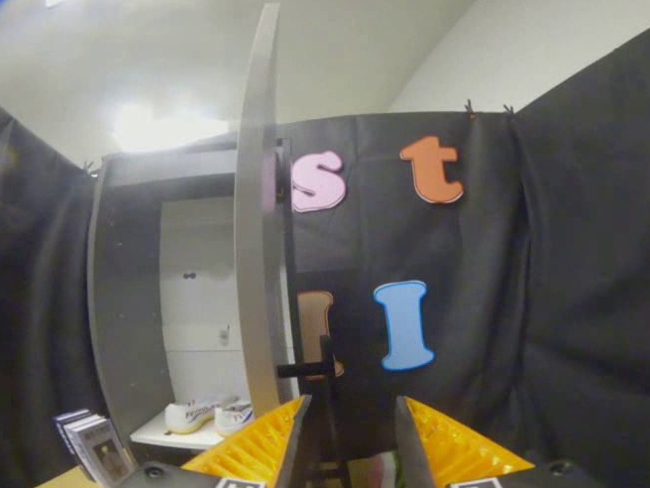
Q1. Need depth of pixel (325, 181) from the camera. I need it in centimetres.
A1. Approximately 102.7 cm

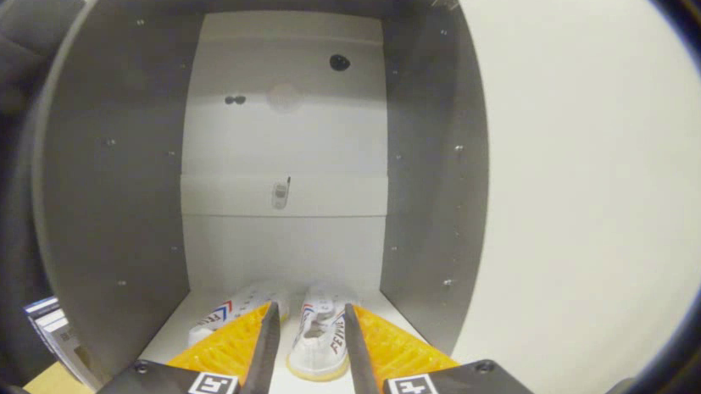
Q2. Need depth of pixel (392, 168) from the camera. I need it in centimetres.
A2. Approximately 43.6 cm

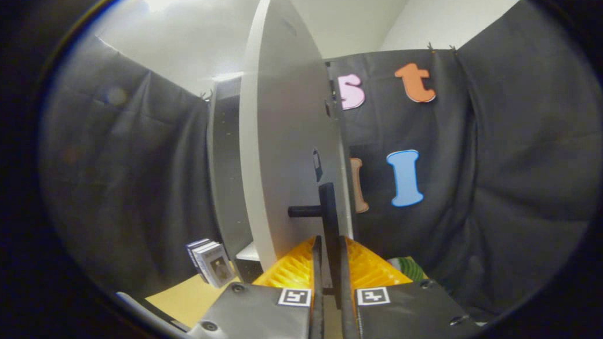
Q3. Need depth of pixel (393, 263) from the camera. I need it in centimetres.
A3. Approximately 64.3 cm

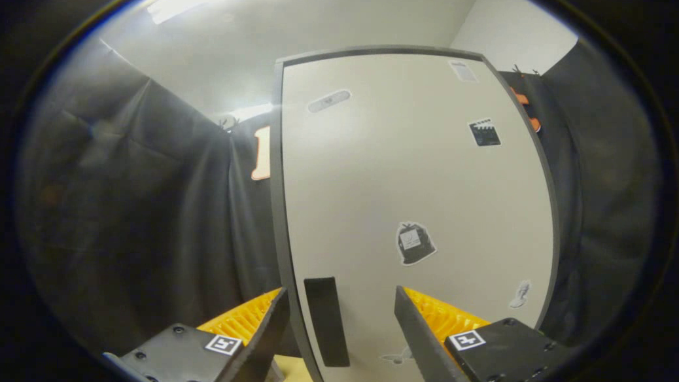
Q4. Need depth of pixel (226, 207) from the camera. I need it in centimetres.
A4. Approximately 84.2 cm

